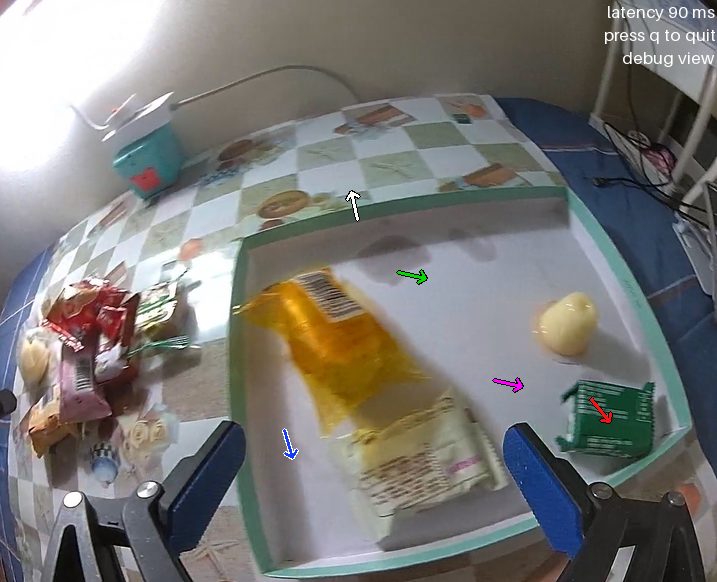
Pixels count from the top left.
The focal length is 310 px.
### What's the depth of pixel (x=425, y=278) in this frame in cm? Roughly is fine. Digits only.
22

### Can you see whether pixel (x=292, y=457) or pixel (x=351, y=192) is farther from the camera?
pixel (x=351, y=192)

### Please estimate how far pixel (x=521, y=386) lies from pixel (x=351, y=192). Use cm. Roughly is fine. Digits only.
22

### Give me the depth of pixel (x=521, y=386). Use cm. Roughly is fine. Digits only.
17

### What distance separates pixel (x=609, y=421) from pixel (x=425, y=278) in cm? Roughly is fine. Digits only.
16

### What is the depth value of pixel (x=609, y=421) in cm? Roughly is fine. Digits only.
12

